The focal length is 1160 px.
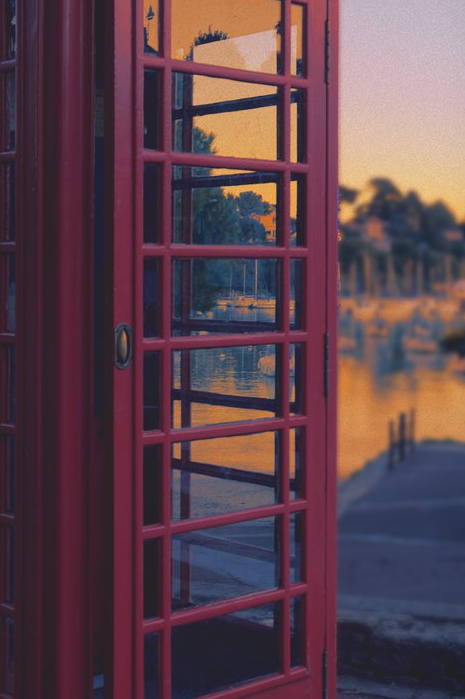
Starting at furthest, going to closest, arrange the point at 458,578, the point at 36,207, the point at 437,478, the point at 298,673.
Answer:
1. the point at 437,478
2. the point at 458,578
3. the point at 298,673
4. the point at 36,207

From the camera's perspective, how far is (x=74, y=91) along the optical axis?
3048 mm

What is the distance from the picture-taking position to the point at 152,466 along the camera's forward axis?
151 inches

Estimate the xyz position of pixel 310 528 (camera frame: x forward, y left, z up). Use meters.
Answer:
(3.61, -0.24, -0.55)

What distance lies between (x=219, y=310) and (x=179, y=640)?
1063 mm

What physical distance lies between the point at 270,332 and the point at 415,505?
2947 centimetres

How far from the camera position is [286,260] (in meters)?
3.48

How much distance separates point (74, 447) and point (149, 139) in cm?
111

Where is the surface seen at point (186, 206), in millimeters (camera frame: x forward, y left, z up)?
(3630, 145, 450)

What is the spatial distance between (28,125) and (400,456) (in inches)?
1684

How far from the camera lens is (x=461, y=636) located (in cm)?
451

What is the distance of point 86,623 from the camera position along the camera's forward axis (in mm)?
3192

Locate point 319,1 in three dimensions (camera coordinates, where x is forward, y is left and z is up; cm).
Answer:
(355, -27, 108)

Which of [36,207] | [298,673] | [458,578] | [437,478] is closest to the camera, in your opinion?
[36,207]

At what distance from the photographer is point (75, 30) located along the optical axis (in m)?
3.04

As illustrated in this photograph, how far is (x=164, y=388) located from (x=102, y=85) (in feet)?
2.93

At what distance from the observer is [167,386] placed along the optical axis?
10.6ft

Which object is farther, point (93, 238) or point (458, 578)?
point (458, 578)

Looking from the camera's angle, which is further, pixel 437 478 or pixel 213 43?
pixel 437 478

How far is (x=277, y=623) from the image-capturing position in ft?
11.8

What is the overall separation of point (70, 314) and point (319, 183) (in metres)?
0.95

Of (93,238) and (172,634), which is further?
(172,634)

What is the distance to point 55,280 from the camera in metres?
3.06
